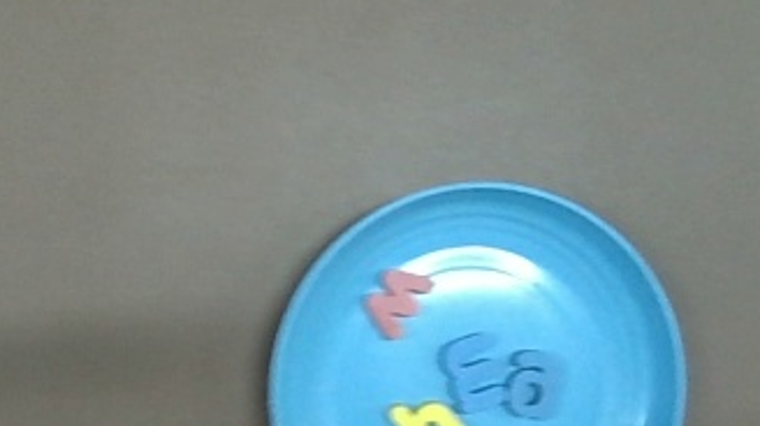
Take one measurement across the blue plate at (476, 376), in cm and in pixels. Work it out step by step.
Actual span ~ 19.8 cm
Edge pixels: (269, 388), (684, 388)
Apparent span = 684 - 269 = 415 px
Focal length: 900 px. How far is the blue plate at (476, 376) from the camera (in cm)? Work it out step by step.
Depth = focal length * actual span / apparent span = 900 * 19.8 / 415 = 42.9 cm
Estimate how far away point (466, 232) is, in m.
0.432
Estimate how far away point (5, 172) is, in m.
0.423
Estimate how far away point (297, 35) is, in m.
0.428
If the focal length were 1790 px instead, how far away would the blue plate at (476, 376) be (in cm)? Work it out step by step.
Depth = focal length * actual span / apparent span = 1790 * 19.8 / 415 = 85.4 cm
